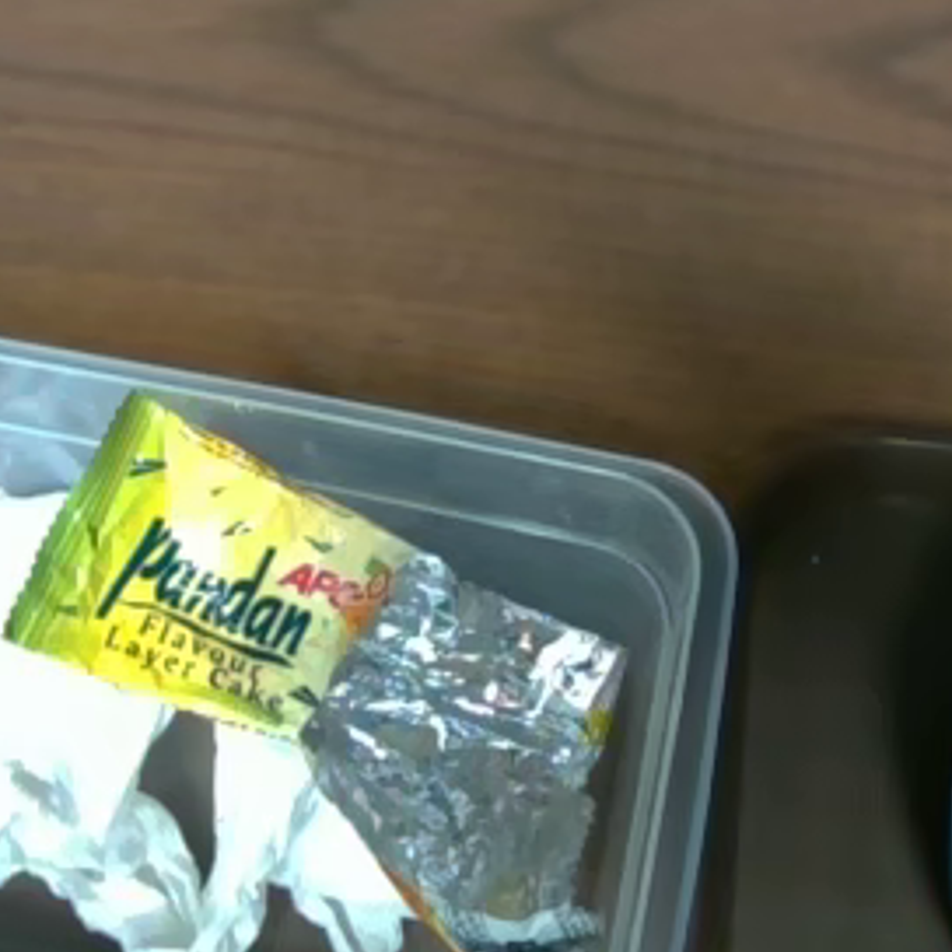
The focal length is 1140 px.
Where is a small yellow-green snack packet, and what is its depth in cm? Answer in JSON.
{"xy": [204, 589], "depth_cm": 24.1}
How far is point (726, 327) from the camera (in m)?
0.346
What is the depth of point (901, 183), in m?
0.363
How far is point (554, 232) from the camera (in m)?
0.363
